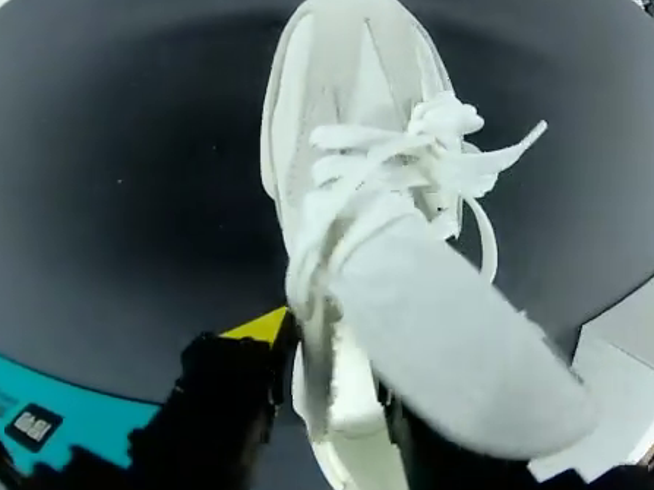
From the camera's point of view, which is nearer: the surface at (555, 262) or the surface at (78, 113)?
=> the surface at (78, 113)
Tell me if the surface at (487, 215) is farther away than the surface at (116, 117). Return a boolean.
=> true
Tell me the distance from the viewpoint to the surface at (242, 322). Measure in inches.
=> 7.8 inches
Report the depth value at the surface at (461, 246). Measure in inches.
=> 7.8 inches
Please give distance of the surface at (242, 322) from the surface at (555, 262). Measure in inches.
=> 10.0 inches
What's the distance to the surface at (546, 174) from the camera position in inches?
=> 7.6 inches
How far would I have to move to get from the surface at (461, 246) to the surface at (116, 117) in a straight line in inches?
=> 9.8 inches
